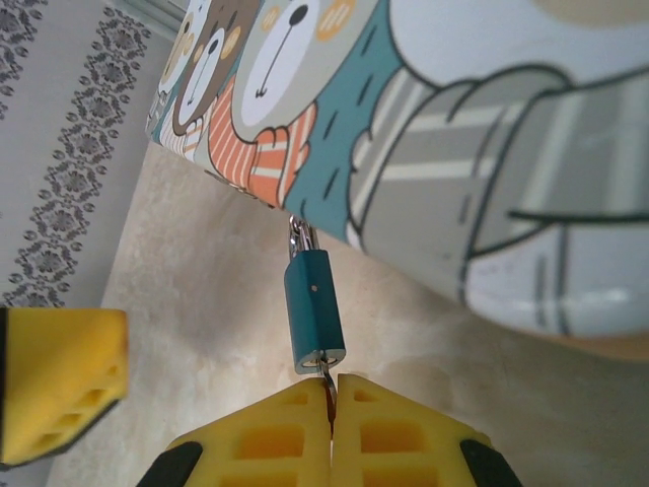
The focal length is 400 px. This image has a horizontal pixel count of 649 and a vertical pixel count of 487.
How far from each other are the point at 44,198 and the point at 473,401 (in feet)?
2.074

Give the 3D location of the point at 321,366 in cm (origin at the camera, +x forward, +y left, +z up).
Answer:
(8.9, 0.1, -2.7)

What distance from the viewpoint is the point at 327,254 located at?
9.7 centimetres

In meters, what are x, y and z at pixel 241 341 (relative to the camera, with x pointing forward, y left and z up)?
(0.199, 0.041, -0.047)

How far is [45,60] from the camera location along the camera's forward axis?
1.828ft

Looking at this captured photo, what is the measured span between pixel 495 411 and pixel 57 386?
0.459 ft

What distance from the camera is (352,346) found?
13.7cm

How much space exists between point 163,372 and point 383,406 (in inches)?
9.40

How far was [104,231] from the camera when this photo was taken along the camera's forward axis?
595 mm

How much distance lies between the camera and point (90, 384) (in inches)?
5.35

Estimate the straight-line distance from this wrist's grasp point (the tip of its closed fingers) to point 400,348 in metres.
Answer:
0.036

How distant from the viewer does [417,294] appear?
0.122 meters

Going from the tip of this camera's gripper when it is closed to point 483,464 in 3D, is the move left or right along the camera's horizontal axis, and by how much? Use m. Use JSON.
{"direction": "right", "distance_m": 0.023}

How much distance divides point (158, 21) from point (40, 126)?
25.1cm

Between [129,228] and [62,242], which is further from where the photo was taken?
[62,242]

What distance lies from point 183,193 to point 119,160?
328mm

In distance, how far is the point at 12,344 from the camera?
14.9cm

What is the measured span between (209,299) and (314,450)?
0.196 meters

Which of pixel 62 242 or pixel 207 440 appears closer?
pixel 207 440

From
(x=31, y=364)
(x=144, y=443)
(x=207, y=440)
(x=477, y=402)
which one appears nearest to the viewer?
(x=207, y=440)

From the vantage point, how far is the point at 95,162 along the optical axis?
591 mm

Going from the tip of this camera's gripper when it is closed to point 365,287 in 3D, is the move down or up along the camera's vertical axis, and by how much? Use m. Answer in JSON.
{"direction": "up", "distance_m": 0.021}

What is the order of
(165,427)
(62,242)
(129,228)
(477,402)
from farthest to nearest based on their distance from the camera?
(62,242) → (129,228) → (165,427) → (477,402)

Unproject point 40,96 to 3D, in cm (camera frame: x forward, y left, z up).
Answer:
(55.3, 39.9, 21.1)

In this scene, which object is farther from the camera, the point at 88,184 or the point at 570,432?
the point at 88,184

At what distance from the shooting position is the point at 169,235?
35.2 centimetres

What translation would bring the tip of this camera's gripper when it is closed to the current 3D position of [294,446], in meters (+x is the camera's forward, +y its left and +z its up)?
(-0.023, 0.006, 0.000)
